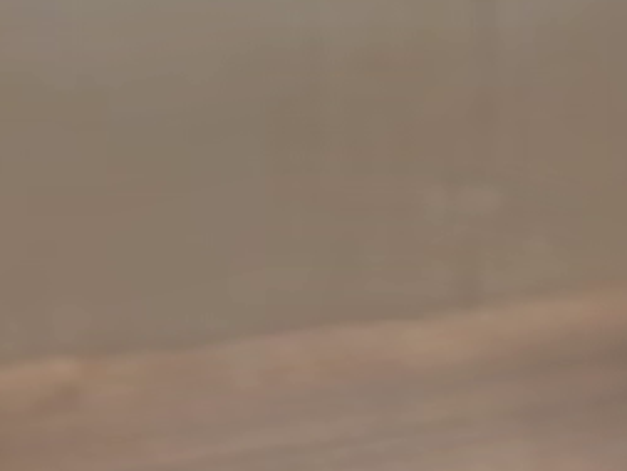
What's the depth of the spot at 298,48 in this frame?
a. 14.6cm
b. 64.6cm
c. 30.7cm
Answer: b.
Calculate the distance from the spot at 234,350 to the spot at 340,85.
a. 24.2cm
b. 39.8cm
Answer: a.
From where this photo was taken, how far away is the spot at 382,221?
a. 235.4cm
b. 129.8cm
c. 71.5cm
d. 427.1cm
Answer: c.
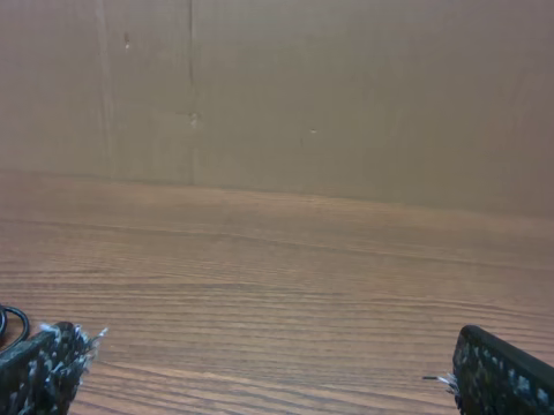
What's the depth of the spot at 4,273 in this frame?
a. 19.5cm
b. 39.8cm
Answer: b.
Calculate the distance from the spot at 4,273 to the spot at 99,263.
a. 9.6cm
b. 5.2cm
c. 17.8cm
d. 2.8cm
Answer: a.
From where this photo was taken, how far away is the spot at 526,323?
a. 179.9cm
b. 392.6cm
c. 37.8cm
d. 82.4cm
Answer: c.
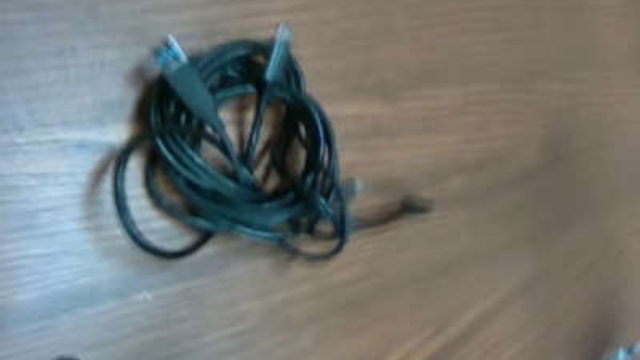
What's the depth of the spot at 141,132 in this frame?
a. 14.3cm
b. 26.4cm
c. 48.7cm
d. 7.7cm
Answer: b.
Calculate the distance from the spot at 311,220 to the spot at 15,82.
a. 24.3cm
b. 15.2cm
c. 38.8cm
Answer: b.
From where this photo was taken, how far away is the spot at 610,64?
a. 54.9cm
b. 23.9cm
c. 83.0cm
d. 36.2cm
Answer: a.
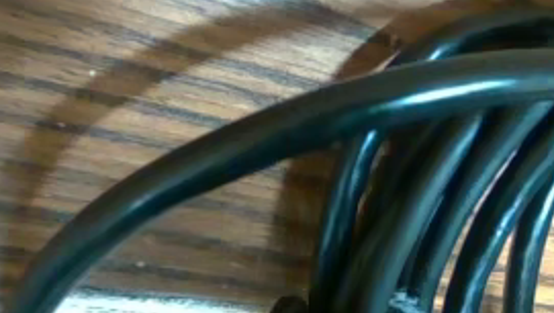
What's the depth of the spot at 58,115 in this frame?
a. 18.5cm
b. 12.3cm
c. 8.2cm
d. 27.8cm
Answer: c.
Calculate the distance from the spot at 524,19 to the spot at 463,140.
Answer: 2.1cm
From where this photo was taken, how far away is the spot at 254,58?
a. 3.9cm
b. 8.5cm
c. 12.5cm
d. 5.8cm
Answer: b.
